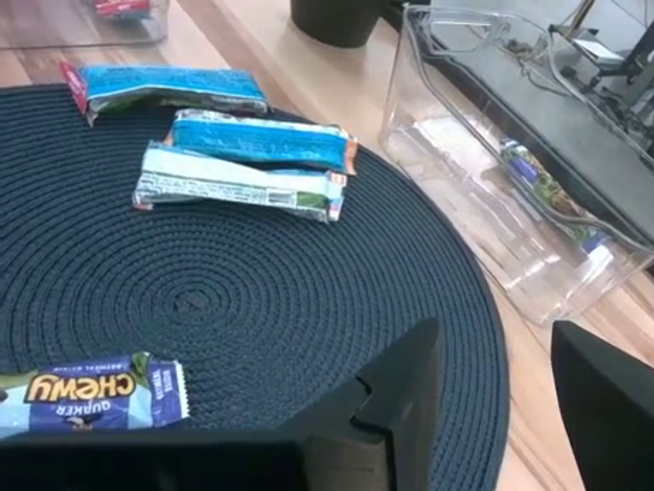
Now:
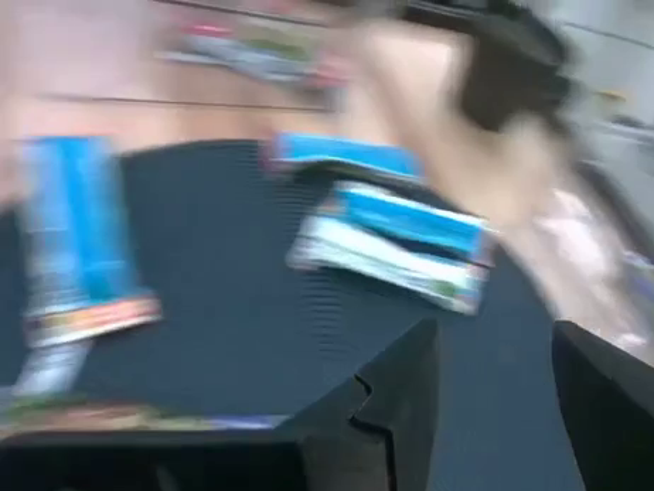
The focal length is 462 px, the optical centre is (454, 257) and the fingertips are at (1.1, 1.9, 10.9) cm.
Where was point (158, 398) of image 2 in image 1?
out of view
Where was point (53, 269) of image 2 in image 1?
out of view
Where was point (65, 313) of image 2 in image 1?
out of view
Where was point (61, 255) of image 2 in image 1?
out of view
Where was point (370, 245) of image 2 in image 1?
[218, 171]
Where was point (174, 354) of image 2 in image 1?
out of view
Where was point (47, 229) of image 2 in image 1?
out of view
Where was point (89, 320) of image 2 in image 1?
out of view
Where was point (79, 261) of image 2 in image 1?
out of view
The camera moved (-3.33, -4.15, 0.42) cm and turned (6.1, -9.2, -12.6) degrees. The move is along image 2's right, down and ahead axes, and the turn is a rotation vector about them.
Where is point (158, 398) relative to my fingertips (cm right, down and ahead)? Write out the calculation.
In image 1: out of view, so can't triangulate
Depth by eye ≈ 21.7 cm
Right of the camera ≈ -14.1 cm
Down from the camera ≈ 6.7 cm
From the fingertips = (right, down, depth) − fingertips = (-14.1, 6.7, 21.7) − (1.1, 1.9, 10.9) = (-15.2, 4.8, 10.8) cm
Is that point where the fingertips would close? no
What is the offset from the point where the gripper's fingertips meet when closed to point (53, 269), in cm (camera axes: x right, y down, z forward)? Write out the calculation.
In image 1: out of view, so can't triangulate
Depth by eye ≈ 22.5 cm
Right of the camera ≈ -19.8 cm
Down from the camera ≈ 0.6 cm
From the fingertips = (right, down, depth) − fingertips = (-19.8, 0.6, 22.5) − (1.1, 1.9, 10.9) = (-20.9, -1.3, 11.6) cm
Is that point where the fingertips would close? no
